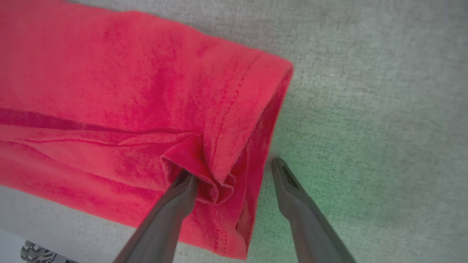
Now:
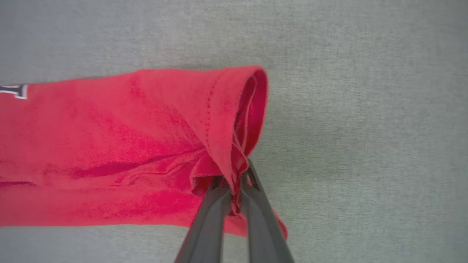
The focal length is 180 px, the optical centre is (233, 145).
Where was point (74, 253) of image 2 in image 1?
[106, 233]
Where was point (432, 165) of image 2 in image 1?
out of view
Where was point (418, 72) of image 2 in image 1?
out of view
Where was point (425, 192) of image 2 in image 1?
out of view
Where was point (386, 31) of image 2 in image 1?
out of view
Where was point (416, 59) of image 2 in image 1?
out of view
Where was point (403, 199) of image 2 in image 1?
out of view
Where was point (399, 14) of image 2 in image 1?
out of view
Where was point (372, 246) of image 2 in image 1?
out of view
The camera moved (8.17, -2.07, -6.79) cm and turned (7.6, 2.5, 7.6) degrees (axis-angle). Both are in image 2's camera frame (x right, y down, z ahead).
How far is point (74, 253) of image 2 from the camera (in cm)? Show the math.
Same point in image 1: (106, 233)
Lens distortion: too large to triangulate
Depth by eye ≈ 18.7 cm
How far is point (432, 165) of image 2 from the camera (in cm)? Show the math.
Same point in image 1: out of view, so can't triangulate
Depth by eye ≈ 14.9 cm
